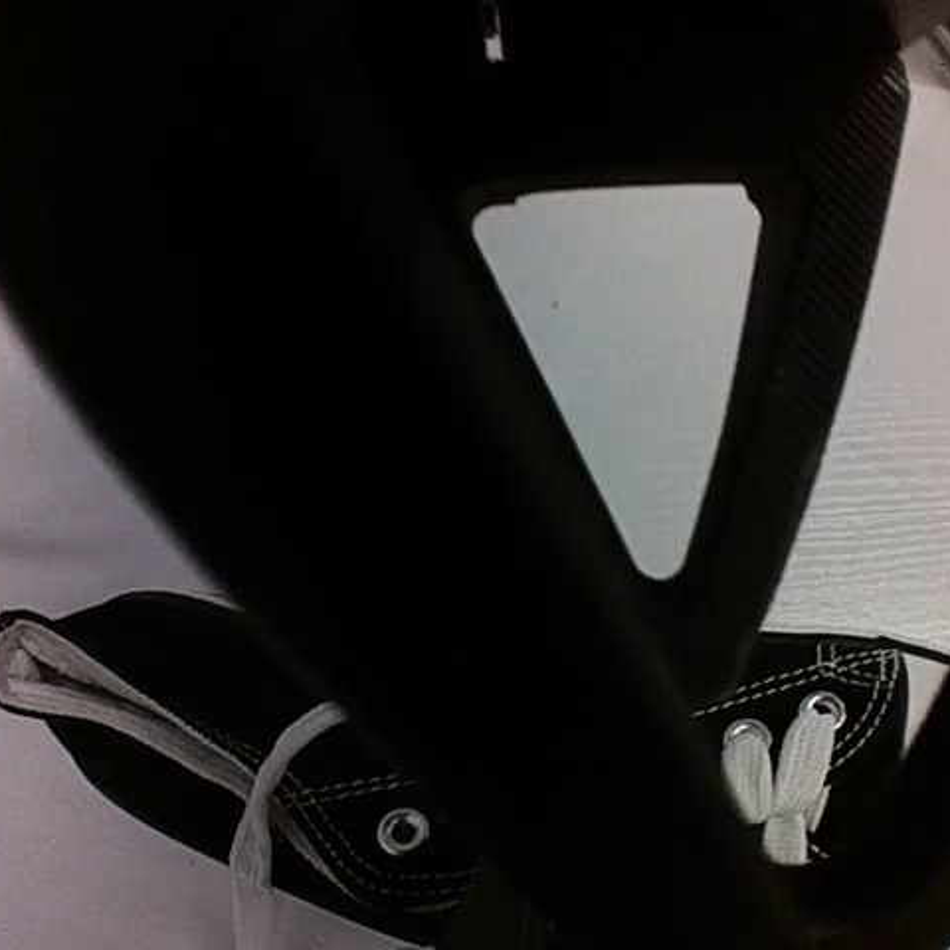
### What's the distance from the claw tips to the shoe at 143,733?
Around 90 mm, I'd say.

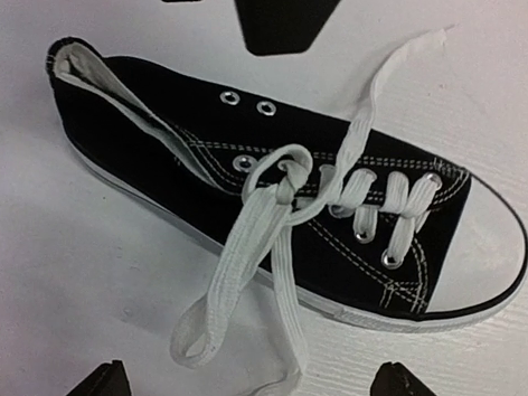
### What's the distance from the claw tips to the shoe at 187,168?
Around 87 mm, I'd say.

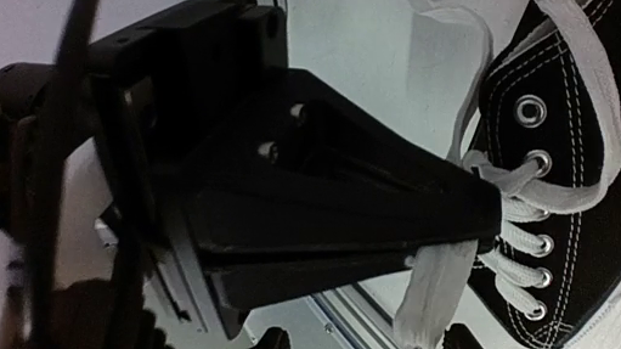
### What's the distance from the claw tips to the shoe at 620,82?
Around 92 mm, I'd say.

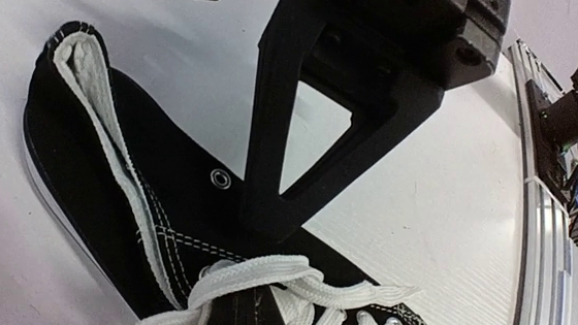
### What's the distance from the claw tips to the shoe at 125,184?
Around 56 mm, I'd say.

